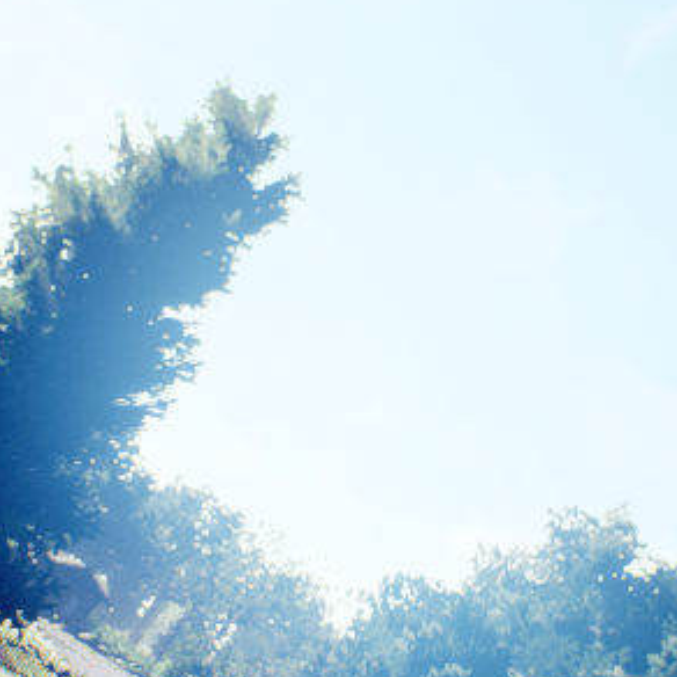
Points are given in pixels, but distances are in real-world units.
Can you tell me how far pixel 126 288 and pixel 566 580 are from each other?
112ft

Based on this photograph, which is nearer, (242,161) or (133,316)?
(133,316)

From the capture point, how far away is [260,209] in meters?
19.4

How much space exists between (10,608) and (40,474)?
8.96 ft

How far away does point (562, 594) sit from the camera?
126 feet

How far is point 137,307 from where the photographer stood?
16.7 meters

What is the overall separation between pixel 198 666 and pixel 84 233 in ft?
186

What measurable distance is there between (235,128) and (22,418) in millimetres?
8589

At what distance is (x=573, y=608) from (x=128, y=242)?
105 ft

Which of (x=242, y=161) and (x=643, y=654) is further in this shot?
(x=643, y=654)

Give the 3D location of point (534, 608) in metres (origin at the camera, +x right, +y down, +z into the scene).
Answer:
(11.02, 15.19, 39.58)

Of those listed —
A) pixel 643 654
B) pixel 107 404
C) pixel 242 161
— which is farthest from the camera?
pixel 643 654

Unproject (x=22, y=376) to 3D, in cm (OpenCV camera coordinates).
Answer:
(-644, 87, 1590)

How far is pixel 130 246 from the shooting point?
59.7ft

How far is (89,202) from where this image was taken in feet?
54.8

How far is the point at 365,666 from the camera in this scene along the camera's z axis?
4412 cm

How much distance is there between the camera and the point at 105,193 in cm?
1662

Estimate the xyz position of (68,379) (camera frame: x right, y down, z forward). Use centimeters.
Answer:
(-564, 94, 1626)

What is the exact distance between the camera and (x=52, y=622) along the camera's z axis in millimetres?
75064

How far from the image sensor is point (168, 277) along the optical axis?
60.4 feet

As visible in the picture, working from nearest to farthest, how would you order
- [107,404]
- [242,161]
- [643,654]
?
[107,404], [242,161], [643,654]

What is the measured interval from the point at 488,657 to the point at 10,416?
29278 millimetres
